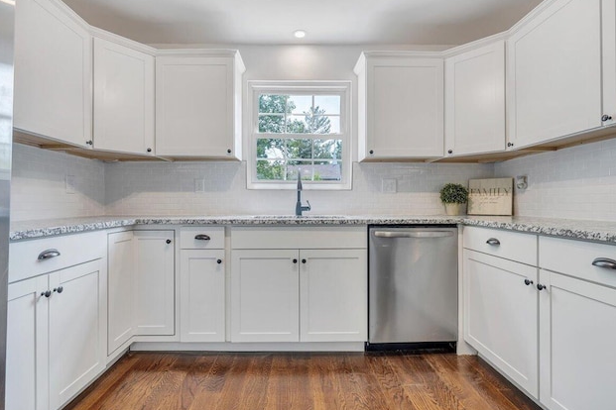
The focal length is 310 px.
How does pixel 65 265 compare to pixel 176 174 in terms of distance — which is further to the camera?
pixel 176 174

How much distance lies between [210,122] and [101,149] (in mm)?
758

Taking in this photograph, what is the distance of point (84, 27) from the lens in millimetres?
1984

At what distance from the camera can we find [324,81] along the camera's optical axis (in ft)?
9.14

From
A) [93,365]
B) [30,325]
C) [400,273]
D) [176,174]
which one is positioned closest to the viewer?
[30,325]

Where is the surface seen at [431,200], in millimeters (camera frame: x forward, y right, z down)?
(2780, 1095, -40)

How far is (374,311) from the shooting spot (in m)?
2.13

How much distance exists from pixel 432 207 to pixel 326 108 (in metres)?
1.31

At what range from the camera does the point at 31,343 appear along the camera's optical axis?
130 centimetres

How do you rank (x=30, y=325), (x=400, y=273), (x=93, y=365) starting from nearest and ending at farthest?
1. (x=30, y=325)
2. (x=93, y=365)
3. (x=400, y=273)

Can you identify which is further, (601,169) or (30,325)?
(601,169)

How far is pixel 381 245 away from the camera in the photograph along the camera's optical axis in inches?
83.8

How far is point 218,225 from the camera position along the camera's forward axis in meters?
2.12

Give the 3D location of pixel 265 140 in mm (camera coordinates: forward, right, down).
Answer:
(2879, -393, -599)

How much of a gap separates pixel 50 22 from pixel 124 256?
1.39m

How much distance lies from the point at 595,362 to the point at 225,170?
2.55 metres

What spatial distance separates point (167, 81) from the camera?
2371 millimetres

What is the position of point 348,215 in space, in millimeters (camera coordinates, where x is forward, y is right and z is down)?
(2760, 357, 91)

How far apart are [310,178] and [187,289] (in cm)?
139

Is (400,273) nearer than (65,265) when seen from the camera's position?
No

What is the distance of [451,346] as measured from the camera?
86.9 inches

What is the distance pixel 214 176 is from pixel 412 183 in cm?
174

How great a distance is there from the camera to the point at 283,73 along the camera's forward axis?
2777 mm
